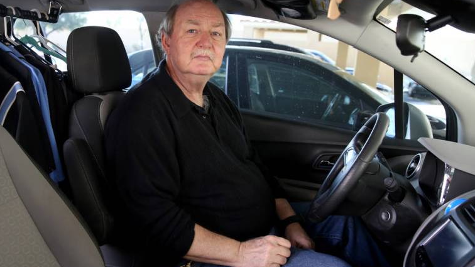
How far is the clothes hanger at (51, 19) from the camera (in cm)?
242.2
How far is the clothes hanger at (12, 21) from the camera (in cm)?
215.2
